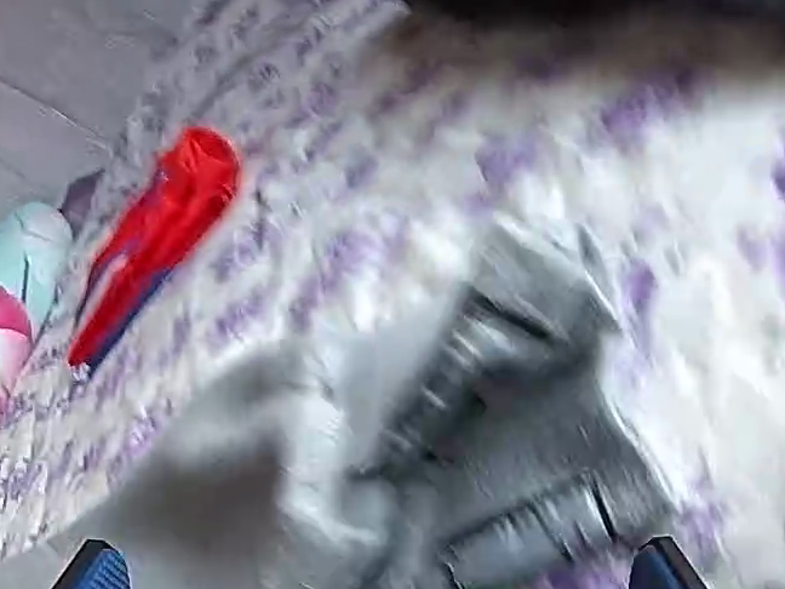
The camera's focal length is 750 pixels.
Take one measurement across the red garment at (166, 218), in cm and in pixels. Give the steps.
Real span ~ 24.8 cm
Edges: (68, 357), (224, 138)
Span in pixels = sqrt((224 - 68)**2 + (357 - 138)**2) = 269 px
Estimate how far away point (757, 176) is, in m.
0.19
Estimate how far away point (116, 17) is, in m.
0.92
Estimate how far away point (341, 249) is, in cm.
38.4
